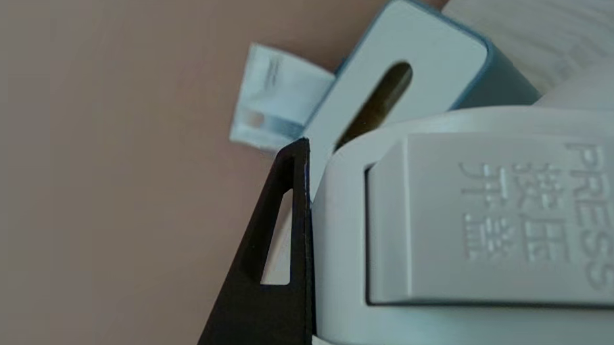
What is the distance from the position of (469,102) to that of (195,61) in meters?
0.225

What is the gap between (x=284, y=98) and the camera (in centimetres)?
40.8

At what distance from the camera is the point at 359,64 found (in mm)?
359

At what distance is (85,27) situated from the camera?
1.029ft

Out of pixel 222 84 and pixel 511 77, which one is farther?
pixel 222 84

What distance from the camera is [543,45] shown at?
0.338 metres

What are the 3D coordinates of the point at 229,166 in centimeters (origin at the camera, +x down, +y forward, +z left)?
(-0.6, 46.1, 8.4)

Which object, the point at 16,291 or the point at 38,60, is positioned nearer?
the point at 38,60

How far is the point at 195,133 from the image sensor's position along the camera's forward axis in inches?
16.36

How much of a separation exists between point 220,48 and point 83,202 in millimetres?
204

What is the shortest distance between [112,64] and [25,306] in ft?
1.052

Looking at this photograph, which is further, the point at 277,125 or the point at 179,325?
the point at 179,325

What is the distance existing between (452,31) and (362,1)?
0.127m

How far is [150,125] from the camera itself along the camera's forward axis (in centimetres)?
39.0

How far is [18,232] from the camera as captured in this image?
40.7 centimetres

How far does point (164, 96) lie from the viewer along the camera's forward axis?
377mm

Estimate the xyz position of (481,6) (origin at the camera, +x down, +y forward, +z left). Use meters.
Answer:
(-0.152, 0.393, -0.160)
